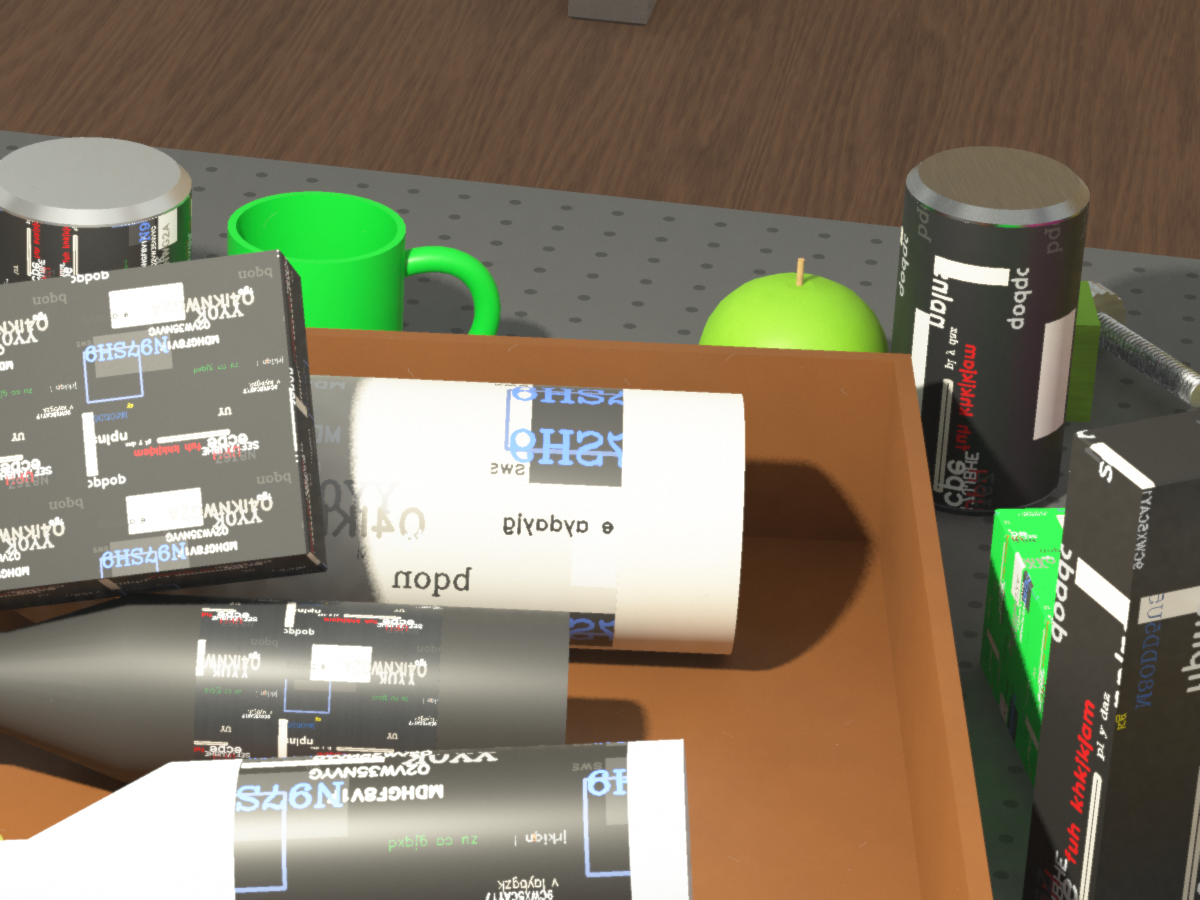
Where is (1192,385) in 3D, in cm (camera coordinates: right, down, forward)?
(22.6, -2.5, 160.3)

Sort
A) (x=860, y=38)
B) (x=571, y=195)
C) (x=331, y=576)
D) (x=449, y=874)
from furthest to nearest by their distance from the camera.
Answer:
(x=860, y=38), (x=571, y=195), (x=331, y=576), (x=449, y=874)

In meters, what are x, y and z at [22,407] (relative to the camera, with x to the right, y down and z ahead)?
(-0.180, -0.013, 1.314)

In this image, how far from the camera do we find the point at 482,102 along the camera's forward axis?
3605mm

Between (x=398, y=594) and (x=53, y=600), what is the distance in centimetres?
11.9

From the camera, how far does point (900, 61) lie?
12.265ft

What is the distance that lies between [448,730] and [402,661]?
0.084 ft

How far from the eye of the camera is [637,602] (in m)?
1.39

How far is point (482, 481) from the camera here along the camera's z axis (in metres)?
1.38

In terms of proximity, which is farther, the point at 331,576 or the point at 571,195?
the point at 571,195

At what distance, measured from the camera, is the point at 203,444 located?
1.31 meters

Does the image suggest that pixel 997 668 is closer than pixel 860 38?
Yes

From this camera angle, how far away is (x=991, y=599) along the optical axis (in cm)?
142.0

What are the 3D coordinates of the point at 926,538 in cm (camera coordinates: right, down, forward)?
(10.5, 2.9, 135.8)

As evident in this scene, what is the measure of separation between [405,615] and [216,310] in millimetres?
112

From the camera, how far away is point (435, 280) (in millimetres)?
1699

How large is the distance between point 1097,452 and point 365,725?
25.0 centimetres

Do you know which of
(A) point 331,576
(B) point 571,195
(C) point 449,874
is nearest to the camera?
(C) point 449,874

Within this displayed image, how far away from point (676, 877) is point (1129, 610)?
0.17 meters

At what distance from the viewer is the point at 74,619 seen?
1.32 metres

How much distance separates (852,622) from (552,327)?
10.19 inches

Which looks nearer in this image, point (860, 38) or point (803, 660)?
point (803, 660)

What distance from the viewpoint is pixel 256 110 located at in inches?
140.31
